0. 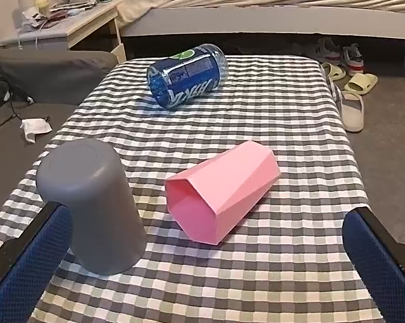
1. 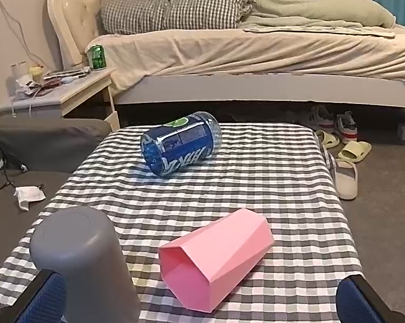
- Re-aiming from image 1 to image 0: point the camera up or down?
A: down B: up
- A
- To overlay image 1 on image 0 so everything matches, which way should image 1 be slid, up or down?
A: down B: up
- B
